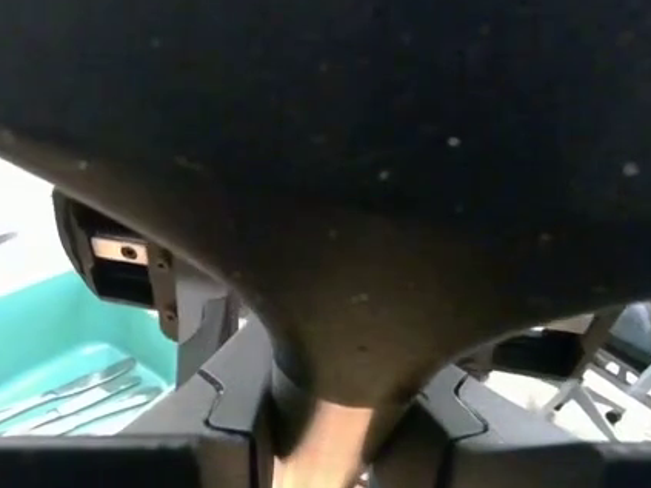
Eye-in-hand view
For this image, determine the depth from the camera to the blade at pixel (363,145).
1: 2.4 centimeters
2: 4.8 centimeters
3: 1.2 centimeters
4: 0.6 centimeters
2
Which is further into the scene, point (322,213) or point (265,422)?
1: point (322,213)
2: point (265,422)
2
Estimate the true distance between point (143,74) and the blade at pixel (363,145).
2.1 centimeters
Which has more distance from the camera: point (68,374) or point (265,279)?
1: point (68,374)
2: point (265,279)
1
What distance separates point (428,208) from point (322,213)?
1.1 centimeters
